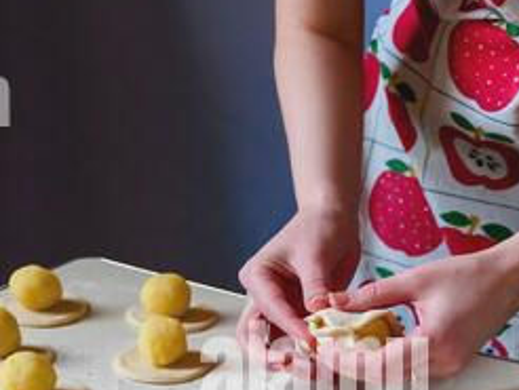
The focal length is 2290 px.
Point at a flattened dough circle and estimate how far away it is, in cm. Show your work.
Location: (161, 376)
Edges: (114, 367), (212, 367)
Span in the image = 212 − 114 = 98 px
Real span ≈ 7.0 cm
Distance from the camera = focal length × real span / span in the image = 2290 × 7.0 / 98 = 163.6 cm
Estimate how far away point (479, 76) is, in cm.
177.8
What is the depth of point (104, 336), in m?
1.71
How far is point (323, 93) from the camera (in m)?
1.79
